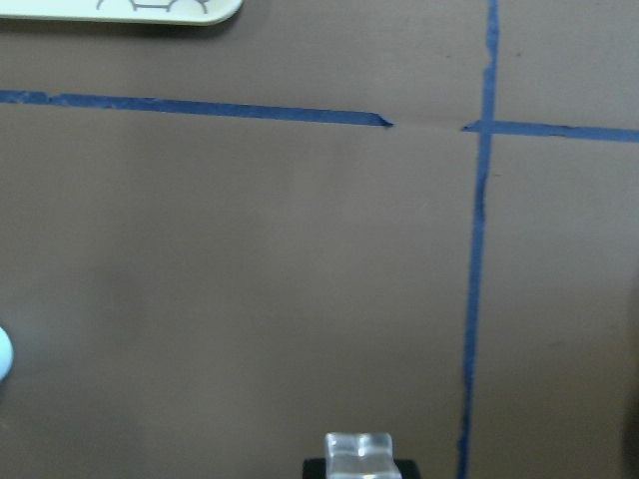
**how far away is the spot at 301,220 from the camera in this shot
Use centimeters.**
about 37 centimeters

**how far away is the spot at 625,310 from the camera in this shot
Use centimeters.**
about 37 centimeters

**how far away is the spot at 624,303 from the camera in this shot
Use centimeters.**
about 37 centimeters

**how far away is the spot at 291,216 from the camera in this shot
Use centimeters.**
about 37 centimeters

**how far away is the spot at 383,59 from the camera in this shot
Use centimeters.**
about 36 centimeters

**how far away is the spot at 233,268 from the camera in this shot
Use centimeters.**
about 37 centimeters

